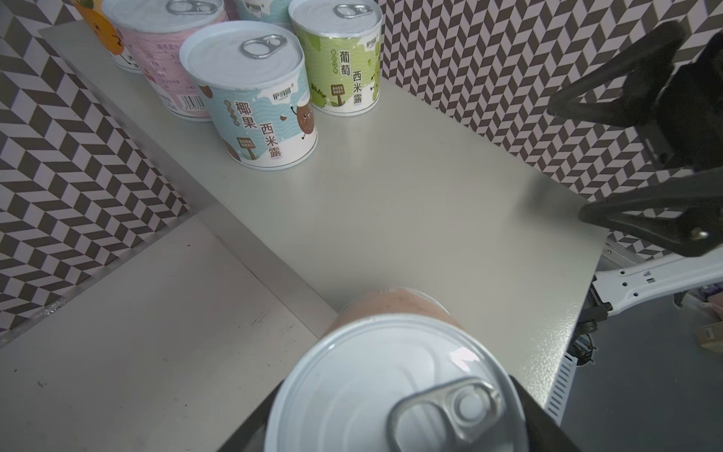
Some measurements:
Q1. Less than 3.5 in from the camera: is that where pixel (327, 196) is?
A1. no

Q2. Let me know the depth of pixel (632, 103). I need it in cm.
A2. roughly 20.4 cm

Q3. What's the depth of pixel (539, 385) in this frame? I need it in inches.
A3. roughly 5.8 in

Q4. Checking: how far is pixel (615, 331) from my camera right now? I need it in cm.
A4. roughly 57.0 cm

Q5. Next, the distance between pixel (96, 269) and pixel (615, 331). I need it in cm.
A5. roughly 110.1 cm

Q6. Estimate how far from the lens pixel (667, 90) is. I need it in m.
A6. roughly 0.192 m

